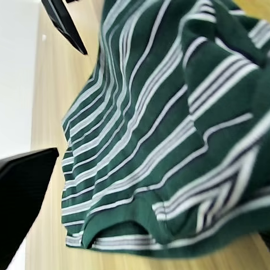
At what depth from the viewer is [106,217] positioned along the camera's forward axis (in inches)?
5.80

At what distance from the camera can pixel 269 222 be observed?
7.5cm

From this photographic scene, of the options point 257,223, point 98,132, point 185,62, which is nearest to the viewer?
point 257,223

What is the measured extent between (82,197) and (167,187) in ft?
0.441

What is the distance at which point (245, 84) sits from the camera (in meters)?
0.086

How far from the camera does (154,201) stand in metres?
0.118

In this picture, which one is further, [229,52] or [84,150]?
[84,150]

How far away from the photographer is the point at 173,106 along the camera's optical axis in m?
0.121

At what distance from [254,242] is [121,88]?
0.163 meters

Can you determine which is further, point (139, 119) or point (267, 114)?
point (139, 119)

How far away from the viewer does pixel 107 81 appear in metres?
0.219

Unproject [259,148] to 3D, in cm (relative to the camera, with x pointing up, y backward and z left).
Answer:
(-0.6, -8.0, -5.6)

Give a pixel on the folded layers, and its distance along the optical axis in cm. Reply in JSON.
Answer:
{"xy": [169, 129], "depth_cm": 12.2}

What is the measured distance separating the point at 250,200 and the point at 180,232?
0.135ft

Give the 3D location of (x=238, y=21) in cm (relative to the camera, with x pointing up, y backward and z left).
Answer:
(6.6, -10.5, -6.0)

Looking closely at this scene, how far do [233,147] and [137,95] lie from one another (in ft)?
0.284

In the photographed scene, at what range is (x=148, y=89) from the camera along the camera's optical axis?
138mm

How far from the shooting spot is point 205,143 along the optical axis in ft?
0.324
